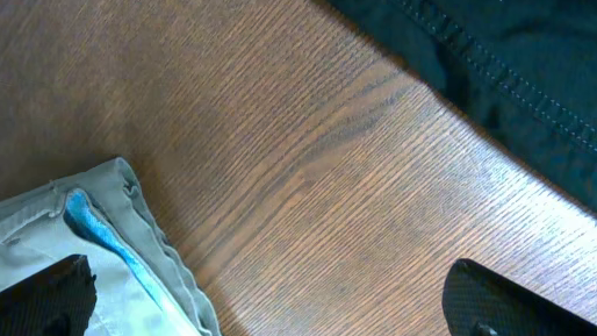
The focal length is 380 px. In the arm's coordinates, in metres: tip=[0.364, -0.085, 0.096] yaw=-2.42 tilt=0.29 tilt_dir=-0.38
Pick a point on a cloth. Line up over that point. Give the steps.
Cloth: at (505, 9)
Spot straight below the gripper: (295, 170)
Gap right in the picture ≈ 0.094 m
Gap up in the picture ≈ 0.080 m
Picture right, in the arm's axes = (cos(yaw), sin(yaw)) = (cos(-2.42), sin(-2.42)) = (-0.751, -0.661)
Picture up, in the arm's axes = (-sin(yaw), cos(yaw)) = (0.661, -0.751)
Move = gap right × picture right + gap up × picture up = 0.094 × (-0.751, -0.661) + 0.080 × (0.661, -0.751) = (-0.018, -0.122) m
Goal = tip + move = (0.364, -0.085) + (-0.018, -0.122) = (0.346, -0.207) m
Length of the move = √((-0.018)² + (-0.122)²) = 0.123 m
Lined up already (within 0.02 m)? 0.123 ≥ 0.02, so no
